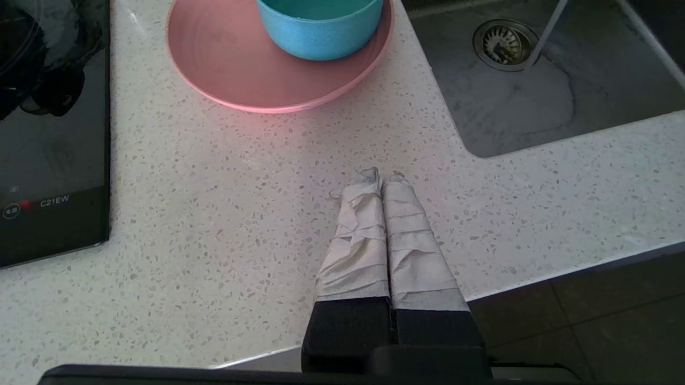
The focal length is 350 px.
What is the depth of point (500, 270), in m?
0.250
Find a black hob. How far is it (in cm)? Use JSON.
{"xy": [48, 139], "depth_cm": 29.4}
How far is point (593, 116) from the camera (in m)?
0.295
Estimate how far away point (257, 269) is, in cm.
25.9
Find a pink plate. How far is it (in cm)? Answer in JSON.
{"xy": [241, 69], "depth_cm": 31.1}
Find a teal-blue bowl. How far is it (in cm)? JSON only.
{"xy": [320, 24], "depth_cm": 26.1}
